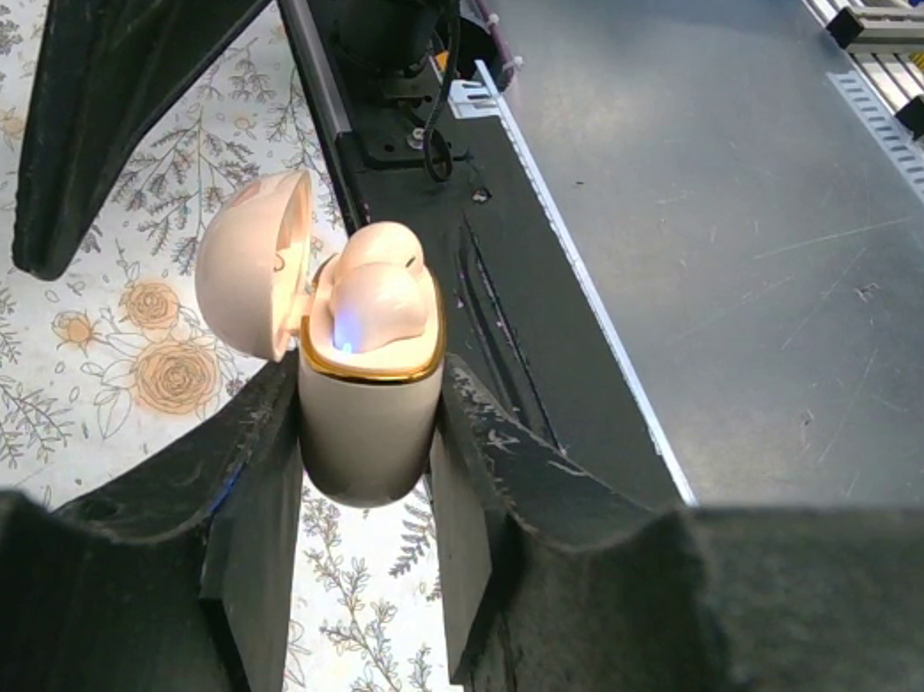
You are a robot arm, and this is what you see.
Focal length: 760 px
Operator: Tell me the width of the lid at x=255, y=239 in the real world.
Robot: 0.017 m.
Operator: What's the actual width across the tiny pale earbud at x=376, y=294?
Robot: 0.014 m.
